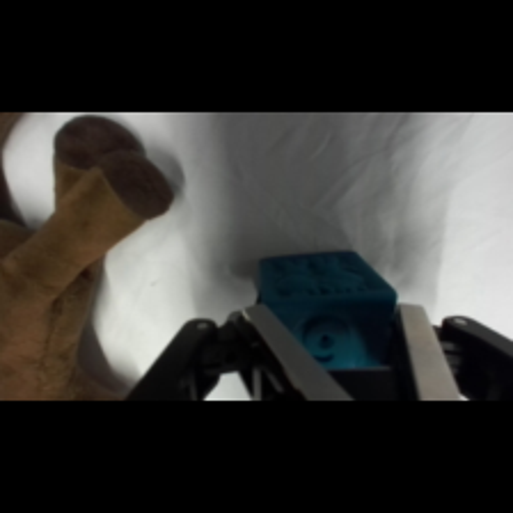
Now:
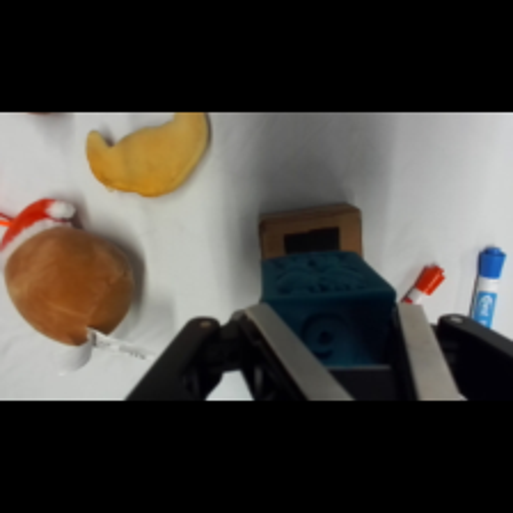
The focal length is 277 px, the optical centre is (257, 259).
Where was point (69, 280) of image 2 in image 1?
out of view
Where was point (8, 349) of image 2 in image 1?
out of view
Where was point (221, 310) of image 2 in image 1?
out of view
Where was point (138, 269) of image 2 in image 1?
out of view
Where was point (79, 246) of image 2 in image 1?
out of view
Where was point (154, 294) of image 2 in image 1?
out of view
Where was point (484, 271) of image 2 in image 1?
out of view
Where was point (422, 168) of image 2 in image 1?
out of view
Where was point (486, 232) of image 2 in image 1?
out of view
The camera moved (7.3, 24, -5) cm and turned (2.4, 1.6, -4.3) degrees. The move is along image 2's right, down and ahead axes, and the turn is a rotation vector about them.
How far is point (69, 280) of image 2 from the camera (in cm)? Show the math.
Same point in image 1: out of view, so can't triangulate
Depth ~ 21.8 cm
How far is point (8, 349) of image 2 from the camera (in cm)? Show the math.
Same point in image 1: out of view, so can't triangulate
Depth ~ 31.5 cm
